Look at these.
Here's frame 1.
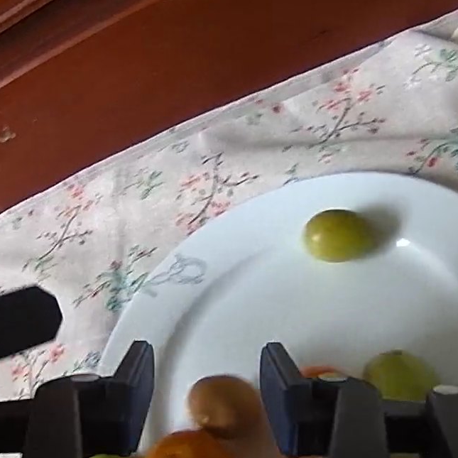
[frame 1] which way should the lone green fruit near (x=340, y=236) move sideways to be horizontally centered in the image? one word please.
left

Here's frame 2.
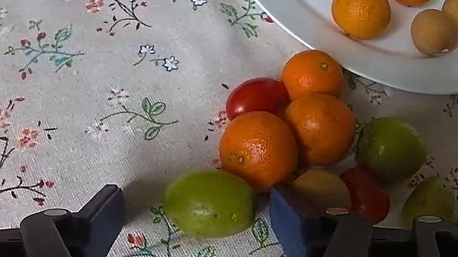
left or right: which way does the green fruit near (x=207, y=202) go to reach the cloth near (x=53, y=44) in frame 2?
left

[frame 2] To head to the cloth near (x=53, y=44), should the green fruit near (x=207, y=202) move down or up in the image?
up

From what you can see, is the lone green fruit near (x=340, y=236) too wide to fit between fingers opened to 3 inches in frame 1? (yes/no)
no

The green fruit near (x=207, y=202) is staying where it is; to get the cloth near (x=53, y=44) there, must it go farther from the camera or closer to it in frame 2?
closer

